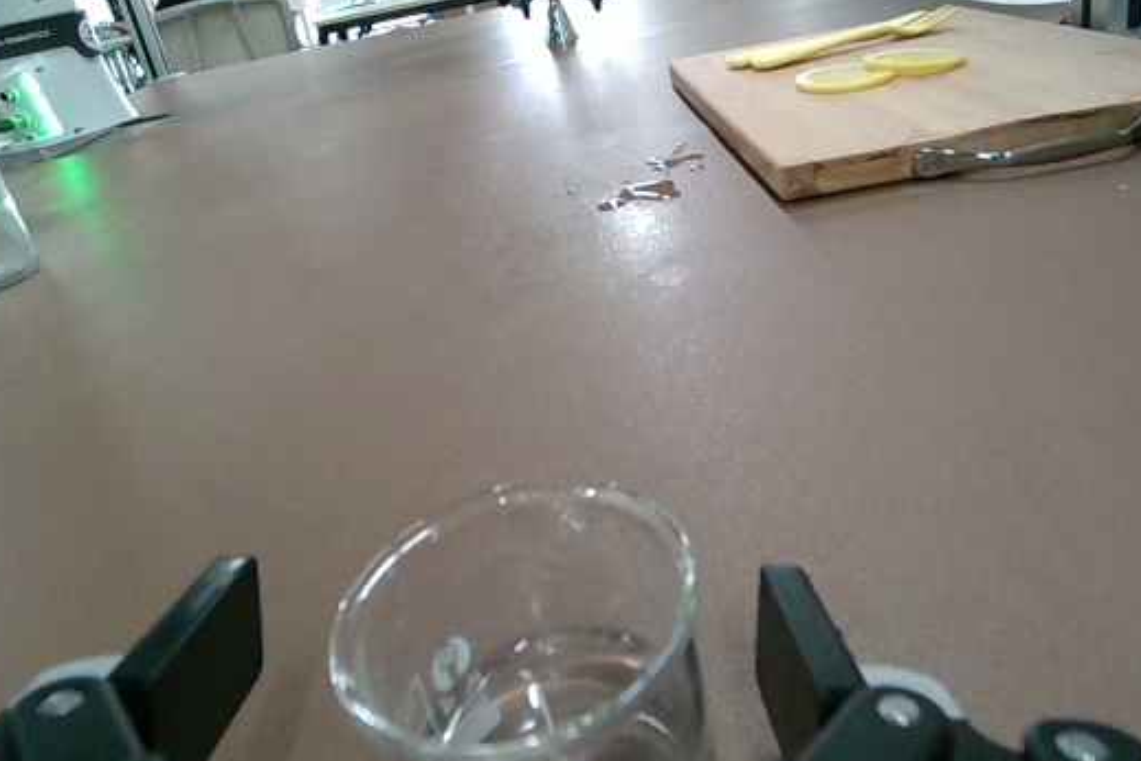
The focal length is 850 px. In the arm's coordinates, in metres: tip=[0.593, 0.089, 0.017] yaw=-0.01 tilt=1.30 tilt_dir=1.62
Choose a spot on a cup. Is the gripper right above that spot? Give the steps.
Cup: pixel (511, 652)
Going straight down, the gripper lands at: (540, 663)
Gap right in the image ~ -0.006 m
Gap up in the image ~ 0.004 m
Image right, in the arm's axes = (cos(yaw), sin(yaw)) = (cos(-0.01), sin(-0.01)) = (1.000, -0.010)
Image up, in the arm's axes = (-sin(yaw), cos(yaw)) = (0.010, 1.000)
Move = gap right * image right + gap up * image up = -0.006 * (1.000, -0.010) + 0.004 * (0.010, 1.000) = (-0.006, 0.004) m
New position = tip + move = (0.593, 0.089) + (-0.006, 0.004) = (0.587, 0.093) m
Length of the move = sqrt((-0.006)**2 + 0.004**2) = 0.007 m
Lined up (within 0.02 m)? 0.007 < 0.02, so yes
